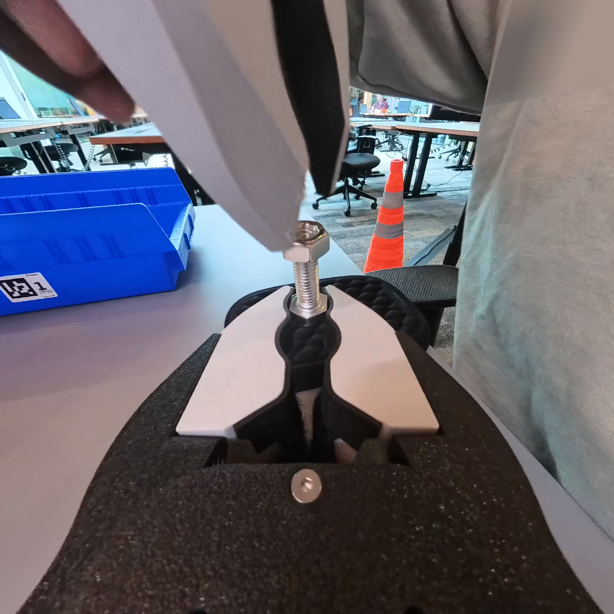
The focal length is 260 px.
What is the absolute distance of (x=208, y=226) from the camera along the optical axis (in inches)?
19.07

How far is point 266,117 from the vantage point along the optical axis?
0.043 m

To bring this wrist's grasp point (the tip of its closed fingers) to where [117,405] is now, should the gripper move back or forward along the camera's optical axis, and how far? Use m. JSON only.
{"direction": "forward", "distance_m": 0.043}

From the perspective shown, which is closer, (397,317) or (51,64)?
(51,64)

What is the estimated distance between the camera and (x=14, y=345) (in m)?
0.238

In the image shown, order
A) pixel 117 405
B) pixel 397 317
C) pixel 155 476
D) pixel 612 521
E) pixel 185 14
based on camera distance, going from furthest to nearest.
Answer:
pixel 397 317
pixel 117 405
pixel 612 521
pixel 155 476
pixel 185 14

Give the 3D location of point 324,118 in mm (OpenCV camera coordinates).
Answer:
(5, -55, 75)

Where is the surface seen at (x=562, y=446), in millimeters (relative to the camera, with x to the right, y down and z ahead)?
(151, 82, 152)

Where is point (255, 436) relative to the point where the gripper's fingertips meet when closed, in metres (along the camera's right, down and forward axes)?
(-0.014, 0.043, -0.076)

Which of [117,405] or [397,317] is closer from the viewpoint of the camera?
[117,405]

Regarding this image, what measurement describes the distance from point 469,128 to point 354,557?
2.593m

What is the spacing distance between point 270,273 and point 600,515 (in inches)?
12.78

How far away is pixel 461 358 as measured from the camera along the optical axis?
236 mm

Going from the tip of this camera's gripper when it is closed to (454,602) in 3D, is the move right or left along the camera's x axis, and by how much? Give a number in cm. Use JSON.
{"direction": "right", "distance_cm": 2.1}

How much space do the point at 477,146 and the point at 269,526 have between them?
261mm

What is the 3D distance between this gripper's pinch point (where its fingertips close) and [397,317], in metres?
0.121

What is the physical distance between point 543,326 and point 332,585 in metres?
0.189

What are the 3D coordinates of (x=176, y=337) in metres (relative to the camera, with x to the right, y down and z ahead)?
(-0.124, 0.029, 0.245)

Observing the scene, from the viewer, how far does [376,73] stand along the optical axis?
9.06 inches

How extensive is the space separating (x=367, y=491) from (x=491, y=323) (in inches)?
8.22

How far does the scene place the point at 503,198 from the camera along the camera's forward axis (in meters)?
0.175

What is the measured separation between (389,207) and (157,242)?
972 mm

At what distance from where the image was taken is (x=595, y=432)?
0.134 metres

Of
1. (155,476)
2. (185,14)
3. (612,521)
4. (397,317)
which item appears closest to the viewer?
(185,14)

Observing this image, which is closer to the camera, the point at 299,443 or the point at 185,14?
the point at 185,14

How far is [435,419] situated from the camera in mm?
65

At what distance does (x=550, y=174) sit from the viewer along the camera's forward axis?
0.146 meters
